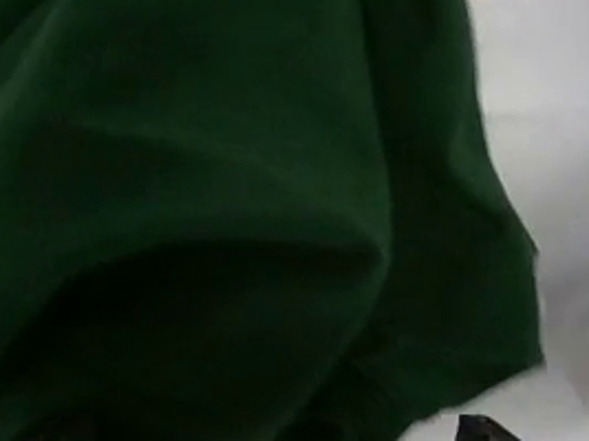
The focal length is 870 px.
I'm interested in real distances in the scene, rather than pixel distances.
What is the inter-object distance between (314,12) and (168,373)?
65mm

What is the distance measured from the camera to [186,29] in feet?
0.45

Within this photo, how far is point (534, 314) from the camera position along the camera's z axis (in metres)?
0.18

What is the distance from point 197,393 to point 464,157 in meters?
0.07

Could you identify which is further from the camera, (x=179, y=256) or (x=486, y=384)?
(x=486, y=384)

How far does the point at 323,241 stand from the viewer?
5.40 inches

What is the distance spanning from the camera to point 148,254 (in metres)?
0.13

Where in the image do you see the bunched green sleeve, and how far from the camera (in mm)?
(210,173), 132 mm

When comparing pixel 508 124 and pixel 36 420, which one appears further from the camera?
pixel 508 124

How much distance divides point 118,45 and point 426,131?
0.06m

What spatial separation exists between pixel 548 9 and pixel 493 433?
0.13 metres

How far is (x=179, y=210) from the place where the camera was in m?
0.13

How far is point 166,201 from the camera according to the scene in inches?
5.09

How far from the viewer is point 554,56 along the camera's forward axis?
0.23 metres

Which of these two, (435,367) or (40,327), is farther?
(435,367)

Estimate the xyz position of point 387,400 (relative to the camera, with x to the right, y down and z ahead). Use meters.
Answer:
(0.020, 0.040, 0.188)

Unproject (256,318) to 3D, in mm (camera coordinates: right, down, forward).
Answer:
(-6, 16, 140)

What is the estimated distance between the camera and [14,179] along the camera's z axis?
12.8 centimetres
